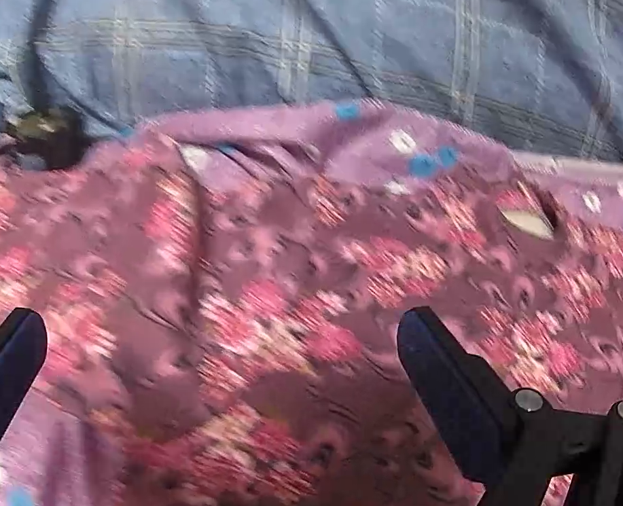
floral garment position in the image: (x=310, y=289)
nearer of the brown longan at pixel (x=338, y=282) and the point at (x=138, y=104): no brown longan visible
